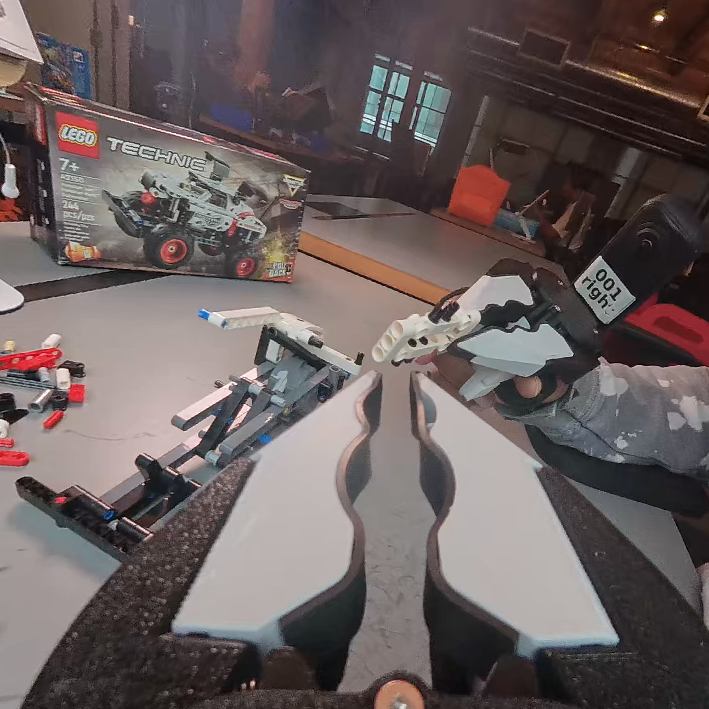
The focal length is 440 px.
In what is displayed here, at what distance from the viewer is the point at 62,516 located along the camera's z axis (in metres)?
0.208

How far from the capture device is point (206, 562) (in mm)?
71

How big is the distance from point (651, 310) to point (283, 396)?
1015 mm

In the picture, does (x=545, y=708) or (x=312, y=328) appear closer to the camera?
(x=545, y=708)

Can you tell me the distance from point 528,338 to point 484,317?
0.091 feet

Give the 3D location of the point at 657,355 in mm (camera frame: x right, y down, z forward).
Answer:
(654, 7, 902)

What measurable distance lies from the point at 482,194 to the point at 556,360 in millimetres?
2803

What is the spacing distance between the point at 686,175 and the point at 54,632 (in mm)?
6385

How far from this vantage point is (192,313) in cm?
47.6

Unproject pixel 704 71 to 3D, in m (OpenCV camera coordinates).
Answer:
(3.755, -2.950, 4.895)

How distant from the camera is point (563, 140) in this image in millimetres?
5143

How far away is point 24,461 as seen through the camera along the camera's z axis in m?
0.245

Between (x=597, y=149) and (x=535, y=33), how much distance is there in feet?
4.266

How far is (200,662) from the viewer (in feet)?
0.184

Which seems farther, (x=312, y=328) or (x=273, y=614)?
(x=312, y=328)

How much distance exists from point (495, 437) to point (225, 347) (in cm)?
36.1

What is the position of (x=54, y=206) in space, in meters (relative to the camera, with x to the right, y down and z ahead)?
(-0.276, -0.130, 0.470)

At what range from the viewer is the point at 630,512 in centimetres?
34.6

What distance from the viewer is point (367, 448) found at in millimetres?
103

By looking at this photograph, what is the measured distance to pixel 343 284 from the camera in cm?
72.1
